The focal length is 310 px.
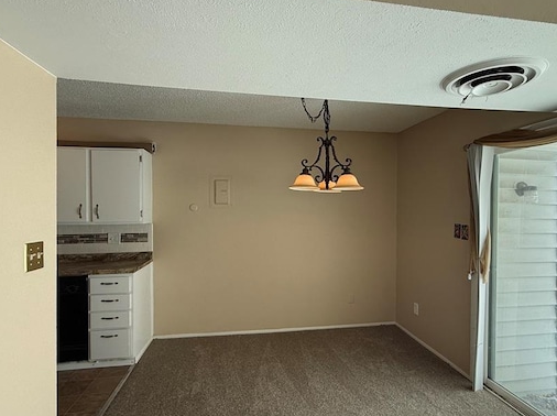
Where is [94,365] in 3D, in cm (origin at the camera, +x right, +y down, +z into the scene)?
(-183, 158, 312)

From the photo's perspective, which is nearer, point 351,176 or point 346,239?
point 351,176

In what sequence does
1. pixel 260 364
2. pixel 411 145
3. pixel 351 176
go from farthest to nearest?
1. pixel 411 145
2. pixel 260 364
3. pixel 351 176

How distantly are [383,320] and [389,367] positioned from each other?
1.17 meters

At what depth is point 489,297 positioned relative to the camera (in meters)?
2.59

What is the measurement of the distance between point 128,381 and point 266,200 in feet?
7.67

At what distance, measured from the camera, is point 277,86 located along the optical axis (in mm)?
1591

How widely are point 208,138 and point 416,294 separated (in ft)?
10.4

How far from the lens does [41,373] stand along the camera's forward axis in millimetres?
1441

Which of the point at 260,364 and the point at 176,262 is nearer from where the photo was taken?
the point at 260,364

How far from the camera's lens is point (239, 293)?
12.7ft

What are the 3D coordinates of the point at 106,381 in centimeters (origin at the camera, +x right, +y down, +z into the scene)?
(-156, 158, 285)

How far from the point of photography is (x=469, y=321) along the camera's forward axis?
2.70 m

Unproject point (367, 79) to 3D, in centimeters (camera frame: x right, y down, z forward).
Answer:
(43, -62, 147)

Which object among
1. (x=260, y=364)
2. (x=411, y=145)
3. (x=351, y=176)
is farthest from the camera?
(x=411, y=145)

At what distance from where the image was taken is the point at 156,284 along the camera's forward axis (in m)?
3.78

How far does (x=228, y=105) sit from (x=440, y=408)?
3.25 metres

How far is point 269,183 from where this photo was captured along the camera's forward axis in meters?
3.93

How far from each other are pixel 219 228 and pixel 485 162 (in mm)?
2900

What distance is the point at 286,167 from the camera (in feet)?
13.0

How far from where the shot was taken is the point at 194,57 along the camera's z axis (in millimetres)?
1286

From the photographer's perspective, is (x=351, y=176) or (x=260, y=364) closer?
(x=351, y=176)

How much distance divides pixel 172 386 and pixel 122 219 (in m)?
1.78
